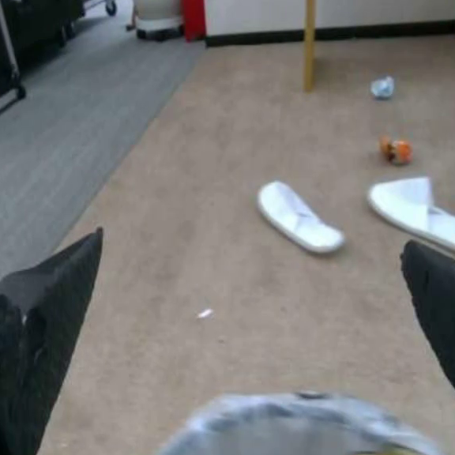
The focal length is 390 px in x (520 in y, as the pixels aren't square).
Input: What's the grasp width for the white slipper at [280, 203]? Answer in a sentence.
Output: I'd estimate 86 mm.
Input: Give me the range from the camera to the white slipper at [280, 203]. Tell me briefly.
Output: About 897 mm.
